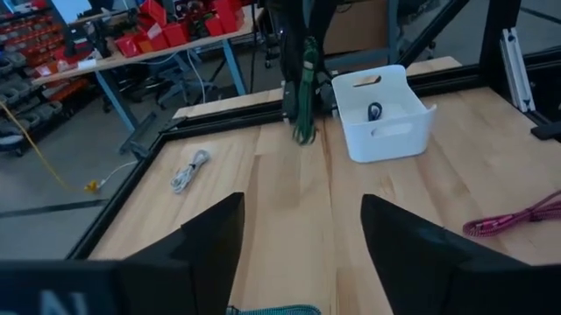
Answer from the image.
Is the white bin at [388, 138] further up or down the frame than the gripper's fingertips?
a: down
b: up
b

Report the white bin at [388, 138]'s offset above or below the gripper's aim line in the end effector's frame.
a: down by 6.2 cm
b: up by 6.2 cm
a

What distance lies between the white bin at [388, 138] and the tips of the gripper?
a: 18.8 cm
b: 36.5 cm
b

